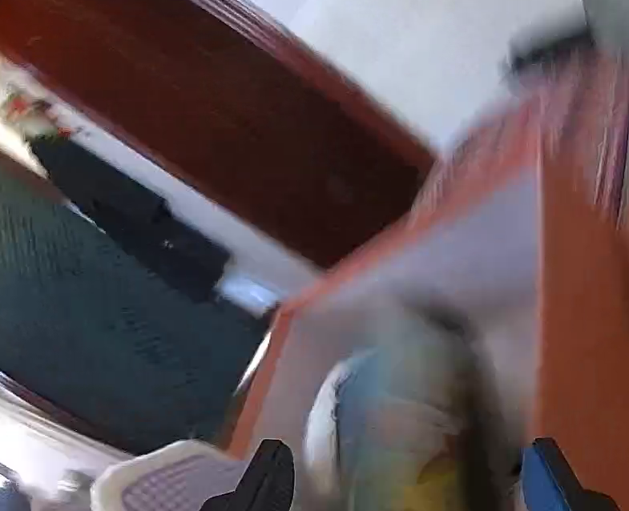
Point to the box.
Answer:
[586,423]

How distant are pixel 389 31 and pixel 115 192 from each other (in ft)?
4.476

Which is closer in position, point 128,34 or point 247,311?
point 128,34

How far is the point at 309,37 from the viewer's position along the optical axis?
996mm

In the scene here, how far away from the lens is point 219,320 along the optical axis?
2.335 metres

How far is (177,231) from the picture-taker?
2060 mm

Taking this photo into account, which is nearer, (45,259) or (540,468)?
(540,468)

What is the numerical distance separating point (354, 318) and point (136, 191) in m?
1.654

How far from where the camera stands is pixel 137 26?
1.611 meters

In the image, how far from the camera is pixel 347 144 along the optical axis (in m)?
1.821

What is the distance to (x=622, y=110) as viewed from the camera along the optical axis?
0.498m

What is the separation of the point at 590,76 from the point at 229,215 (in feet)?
4.292

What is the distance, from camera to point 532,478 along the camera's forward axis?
8.7cm

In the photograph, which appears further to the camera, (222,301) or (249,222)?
(222,301)

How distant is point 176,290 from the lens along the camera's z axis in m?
2.280

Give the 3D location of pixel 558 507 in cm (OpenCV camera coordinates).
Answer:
(3.5, 3.6, 7.4)

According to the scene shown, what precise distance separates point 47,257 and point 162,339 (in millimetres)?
577

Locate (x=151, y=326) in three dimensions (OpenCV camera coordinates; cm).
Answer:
(-65.8, 26.4, 226.1)
